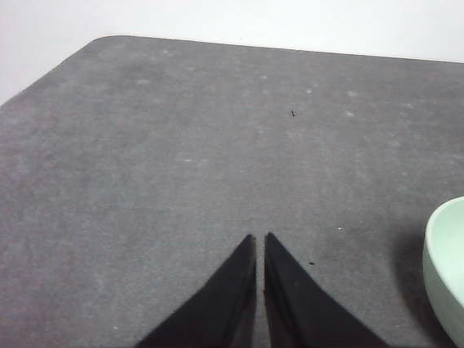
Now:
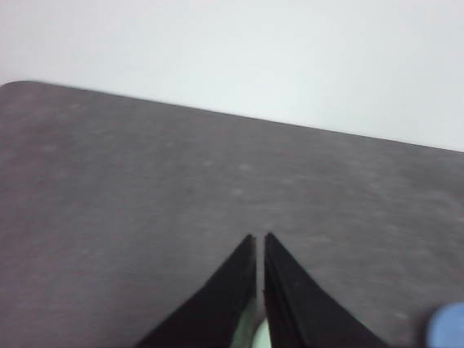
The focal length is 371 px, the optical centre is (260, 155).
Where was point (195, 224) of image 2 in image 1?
[304, 142]
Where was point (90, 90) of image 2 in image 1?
[178, 39]
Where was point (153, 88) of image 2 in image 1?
[241, 28]
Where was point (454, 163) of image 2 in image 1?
out of view
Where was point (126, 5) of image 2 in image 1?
out of view
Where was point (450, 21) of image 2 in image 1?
out of view
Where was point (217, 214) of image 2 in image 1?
[328, 133]
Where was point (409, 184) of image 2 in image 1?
out of view
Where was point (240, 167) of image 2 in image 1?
[347, 93]
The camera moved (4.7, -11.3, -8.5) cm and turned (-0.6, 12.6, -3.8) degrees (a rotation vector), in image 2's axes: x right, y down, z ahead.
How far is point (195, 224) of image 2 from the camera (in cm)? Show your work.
Same point in image 1: (304, 142)
Lens distortion: small
With the camera's turn undone = (304, 142) rotated by (0.6, -12.6, 3.8) degrees = (223, 138)
Disparity in y = 138 - 224 = -86 px
Pixels from centre = 138 - 155 = -17 px
Depth = (focal length * move down - pixels from centre * move ahead) / disparity = (371 * (-11.3) - (-17) * (-8.5)) / (-86) = (-4192.3 - 144.5) / (-86) = -4336.8 / (-86) = 50.4 cm
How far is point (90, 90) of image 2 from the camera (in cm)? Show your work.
Same point in image 1: (178, 39)
Lens distortion: small
With the camera's turn undone = (178, 39) rotated by (0.6, -12.6, 3.8) degrees = (95, 17)
Disparity in y = 17 - 90 = -73 px
Pixels from centre = 17 - 155 = -138 px
Depth = (focal length * move down - pixels from centre * move ahead) / disparity = (371 * (-11.3) - (-138) * (-8.5)) / (-73) = (-4192.3 - 1173) / (-73) = -5365.3 / (-73) = 73.5 cm
